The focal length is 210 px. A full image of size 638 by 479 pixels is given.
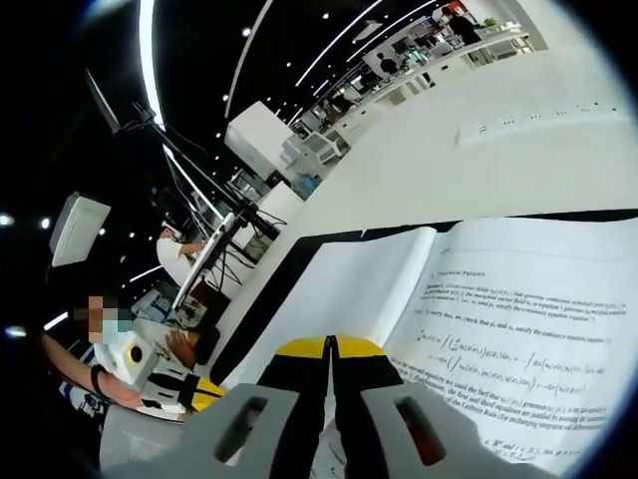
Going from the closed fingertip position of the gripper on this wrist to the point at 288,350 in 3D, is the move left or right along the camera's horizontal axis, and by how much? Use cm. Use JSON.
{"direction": "left", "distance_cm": 2.1}

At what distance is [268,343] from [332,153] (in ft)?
10.051

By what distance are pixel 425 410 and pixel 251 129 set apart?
4.669 m

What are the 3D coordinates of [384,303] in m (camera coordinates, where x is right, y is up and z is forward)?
(0.038, -0.040, 0.135)

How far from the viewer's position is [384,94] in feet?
6.156

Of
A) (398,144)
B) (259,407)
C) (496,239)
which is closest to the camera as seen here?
(259,407)

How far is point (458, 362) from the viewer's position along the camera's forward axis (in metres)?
0.072

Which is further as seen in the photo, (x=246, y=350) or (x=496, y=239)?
(x=246, y=350)

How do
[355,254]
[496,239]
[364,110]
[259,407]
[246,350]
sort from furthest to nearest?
[364,110] > [246,350] > [355,254] > [496,239] > [259,407]

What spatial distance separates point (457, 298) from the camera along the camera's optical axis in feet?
0.310

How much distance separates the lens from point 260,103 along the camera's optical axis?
3.855 metres

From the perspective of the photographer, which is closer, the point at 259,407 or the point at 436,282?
the point at 259,407

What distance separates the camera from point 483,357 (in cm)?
6.4

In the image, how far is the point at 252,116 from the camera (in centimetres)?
374.5

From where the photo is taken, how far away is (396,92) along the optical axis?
2067mm

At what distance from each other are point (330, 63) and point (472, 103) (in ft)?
18.385

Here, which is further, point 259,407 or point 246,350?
point 246,350

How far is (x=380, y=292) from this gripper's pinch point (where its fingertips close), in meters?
0.048

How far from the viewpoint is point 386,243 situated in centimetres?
18.6

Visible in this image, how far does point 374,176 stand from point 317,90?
5.481 meters

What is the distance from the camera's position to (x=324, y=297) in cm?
20.5

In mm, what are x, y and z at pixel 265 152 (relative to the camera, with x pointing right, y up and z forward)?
(-1233, 1834, 3776)

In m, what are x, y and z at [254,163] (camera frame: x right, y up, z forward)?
(-1.555, 1.733, 4.064)

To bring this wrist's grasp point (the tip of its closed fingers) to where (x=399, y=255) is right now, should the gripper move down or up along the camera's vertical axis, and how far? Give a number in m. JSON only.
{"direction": "up", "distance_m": 0.053}

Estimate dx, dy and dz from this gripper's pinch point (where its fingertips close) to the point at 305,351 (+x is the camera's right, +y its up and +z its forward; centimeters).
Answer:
(-1.4, 1.4, -4.1)

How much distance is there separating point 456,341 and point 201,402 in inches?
10.63

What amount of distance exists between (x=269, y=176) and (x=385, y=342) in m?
4.475
